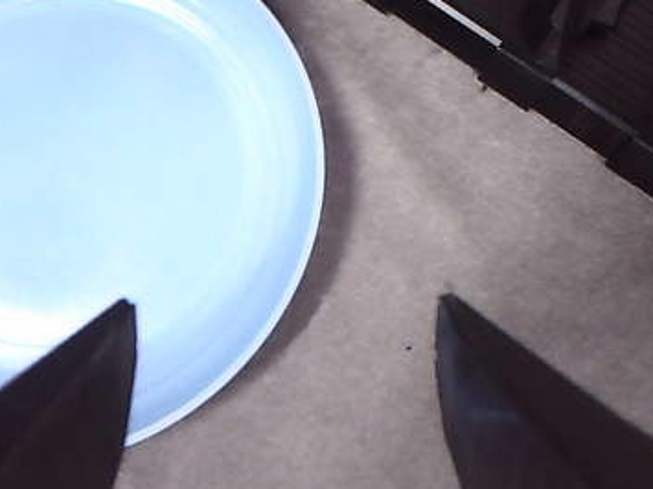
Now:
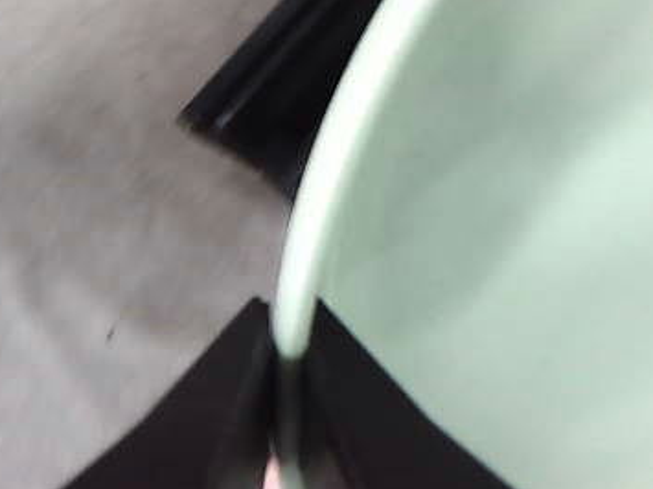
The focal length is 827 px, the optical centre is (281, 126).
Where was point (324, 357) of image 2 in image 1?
on the gripper
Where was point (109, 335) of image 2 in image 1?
out of view
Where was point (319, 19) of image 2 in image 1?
out of view
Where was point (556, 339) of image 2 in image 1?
out of view
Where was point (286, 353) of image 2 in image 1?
moved
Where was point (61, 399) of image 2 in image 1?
out of view
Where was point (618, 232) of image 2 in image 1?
out of view
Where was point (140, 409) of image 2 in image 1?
out of view
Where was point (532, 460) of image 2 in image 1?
out of view
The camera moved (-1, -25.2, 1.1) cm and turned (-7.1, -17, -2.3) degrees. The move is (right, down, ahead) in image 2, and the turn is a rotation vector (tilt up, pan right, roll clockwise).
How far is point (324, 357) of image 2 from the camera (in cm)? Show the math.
In image 1: it moves with the camera, so can't triangulate
Depth ≈ 9.9 cm
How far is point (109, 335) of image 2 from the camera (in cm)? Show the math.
In image 1: out of view, so can't triangulate
Depth ≈ 37.3 cm
